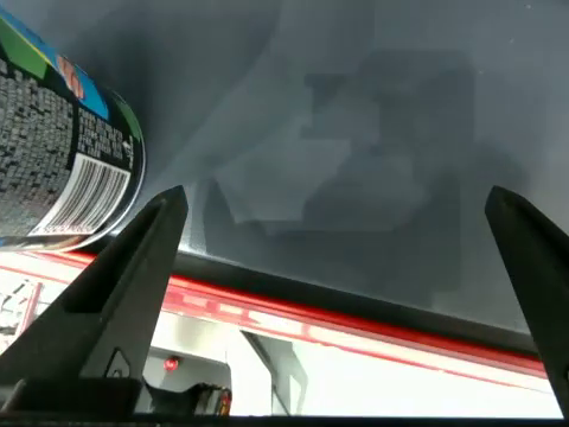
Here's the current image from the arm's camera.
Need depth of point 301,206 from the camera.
6.2 inches

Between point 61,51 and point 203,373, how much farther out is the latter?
27.6 inches

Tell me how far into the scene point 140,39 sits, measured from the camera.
6.4 inches

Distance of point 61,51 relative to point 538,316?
7.8 inches

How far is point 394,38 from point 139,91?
4.3 inches

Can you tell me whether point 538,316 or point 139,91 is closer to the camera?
Point 538,316

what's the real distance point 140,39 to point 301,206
3.7 inches

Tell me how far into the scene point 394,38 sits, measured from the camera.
6.5 inches

